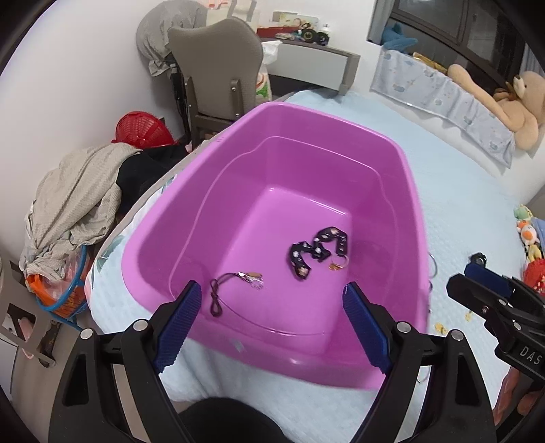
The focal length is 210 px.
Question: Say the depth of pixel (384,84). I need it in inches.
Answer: Pixel (384,84) lies at roughly 36.1 in from the camera.

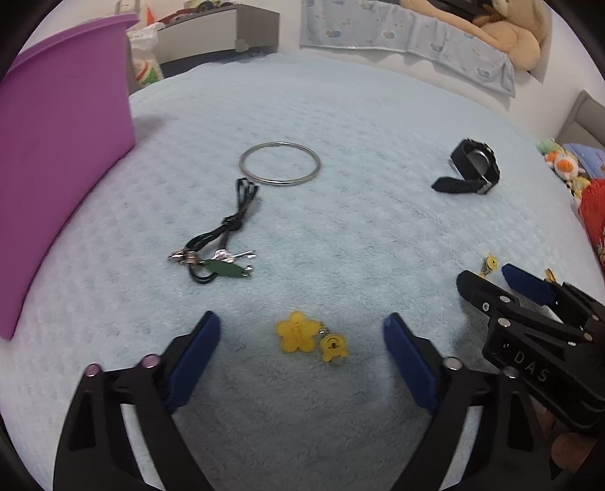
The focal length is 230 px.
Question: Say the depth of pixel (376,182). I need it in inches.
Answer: Pixel (376,182) lies at roughly 7.3 in from the camera.

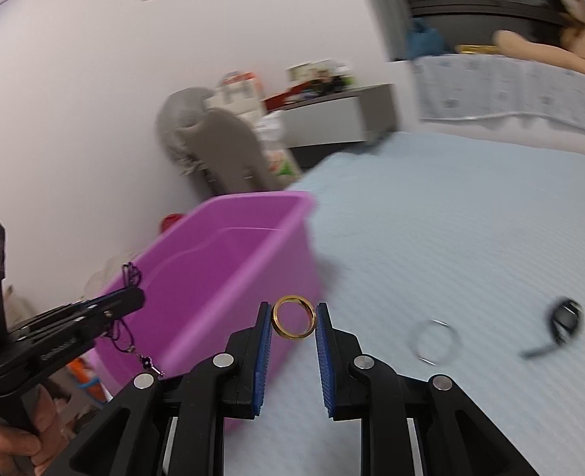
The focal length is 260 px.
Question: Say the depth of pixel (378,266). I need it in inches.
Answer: Pixel (378,266) lies at roughly 18.4 in from the camera.

